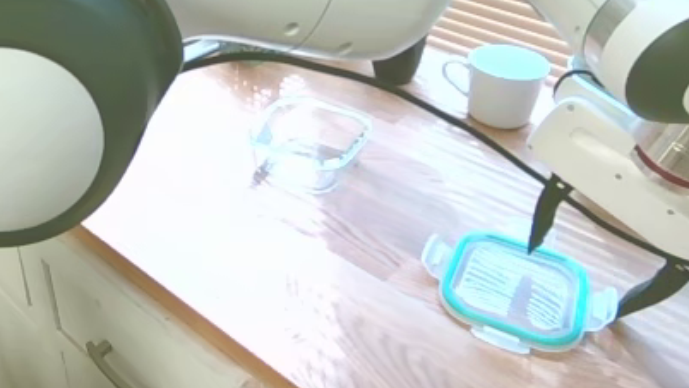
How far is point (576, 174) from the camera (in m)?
0.56
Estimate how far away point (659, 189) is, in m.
0.52
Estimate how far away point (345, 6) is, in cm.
28.7
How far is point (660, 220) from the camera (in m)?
0.52
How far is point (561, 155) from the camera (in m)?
0.57
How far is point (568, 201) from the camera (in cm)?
58.2
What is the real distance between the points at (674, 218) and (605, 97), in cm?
10.4
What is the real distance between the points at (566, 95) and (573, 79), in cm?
1.6
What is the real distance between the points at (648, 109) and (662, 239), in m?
0.18
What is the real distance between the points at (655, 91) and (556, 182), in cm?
21.4
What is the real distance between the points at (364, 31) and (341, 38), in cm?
1.0
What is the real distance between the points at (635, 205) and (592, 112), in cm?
8.0
